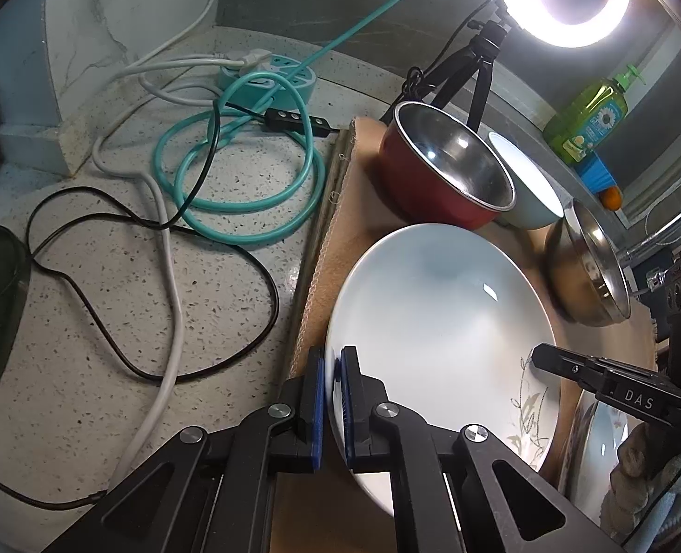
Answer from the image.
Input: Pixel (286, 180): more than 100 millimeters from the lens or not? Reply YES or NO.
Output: YES
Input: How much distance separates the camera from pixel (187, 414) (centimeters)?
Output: 12.9 centimeters
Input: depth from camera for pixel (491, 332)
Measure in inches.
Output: 7.2 inches
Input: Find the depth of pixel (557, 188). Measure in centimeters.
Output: 42.6 centimeters
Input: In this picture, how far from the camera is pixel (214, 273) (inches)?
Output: 6.8 inches
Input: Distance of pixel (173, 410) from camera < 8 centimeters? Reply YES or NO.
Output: NO
